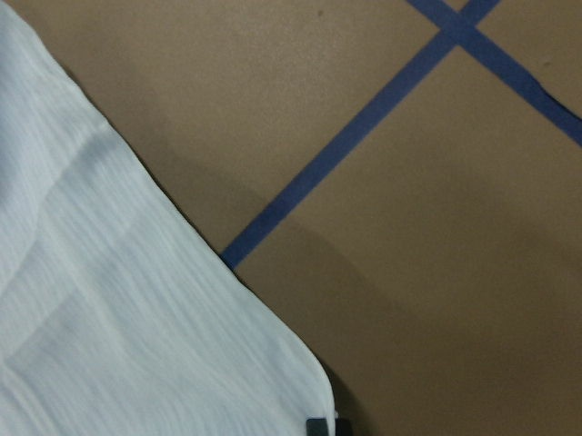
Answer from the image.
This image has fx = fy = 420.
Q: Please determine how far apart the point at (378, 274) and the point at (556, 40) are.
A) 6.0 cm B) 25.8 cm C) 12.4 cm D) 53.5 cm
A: C
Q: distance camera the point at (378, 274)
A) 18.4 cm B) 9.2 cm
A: A
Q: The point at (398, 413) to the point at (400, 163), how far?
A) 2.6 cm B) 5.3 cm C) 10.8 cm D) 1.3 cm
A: C
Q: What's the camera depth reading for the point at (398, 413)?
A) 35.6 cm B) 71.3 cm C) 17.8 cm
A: C
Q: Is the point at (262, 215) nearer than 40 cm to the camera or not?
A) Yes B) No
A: A
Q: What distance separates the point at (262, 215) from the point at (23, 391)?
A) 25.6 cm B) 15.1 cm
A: B
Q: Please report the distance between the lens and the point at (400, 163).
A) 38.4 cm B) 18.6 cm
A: B
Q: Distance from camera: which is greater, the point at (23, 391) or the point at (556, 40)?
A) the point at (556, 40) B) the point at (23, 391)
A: B
